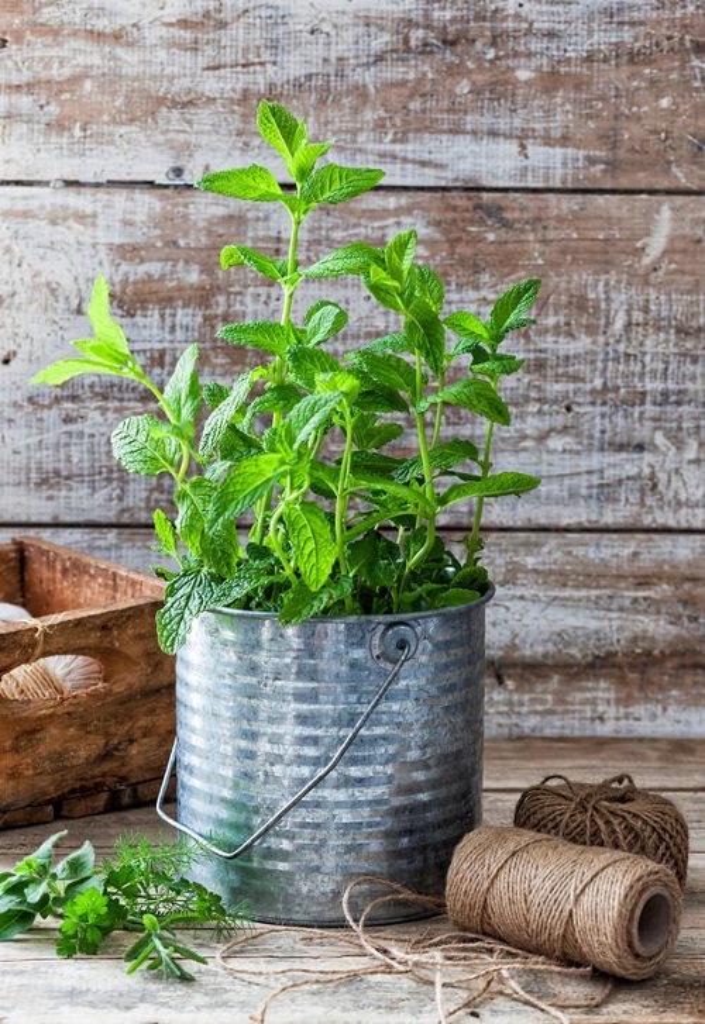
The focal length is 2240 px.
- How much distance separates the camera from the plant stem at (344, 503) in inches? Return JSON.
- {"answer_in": 41.3}
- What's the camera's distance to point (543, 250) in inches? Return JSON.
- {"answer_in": 55.3}
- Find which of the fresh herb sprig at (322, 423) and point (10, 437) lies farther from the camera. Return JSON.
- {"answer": "point (10, 437)"}
